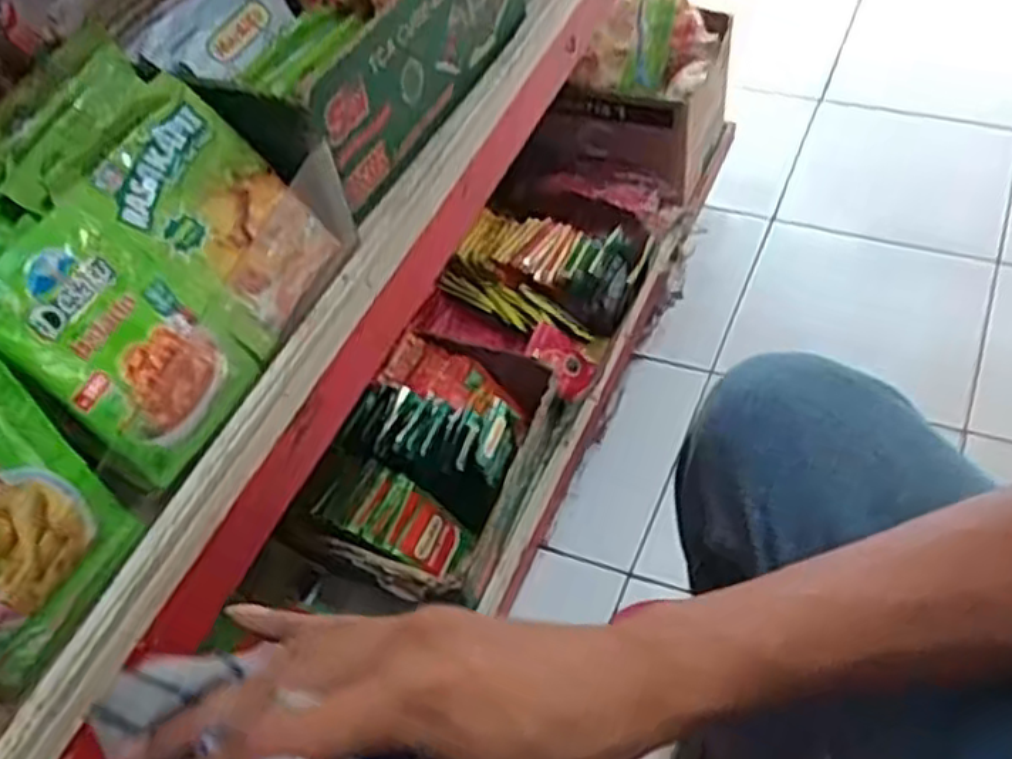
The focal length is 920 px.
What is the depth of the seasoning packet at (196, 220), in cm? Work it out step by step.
Edges: (103, 104), (330, 280)
True size ≈ 14.6 cm
Apparent size = √((330 - 103)² + (280 - 104)²) = 287 px
Depth = focal length × true size / apparent size = 920 × 14.6 / 287 = 46.8 cm
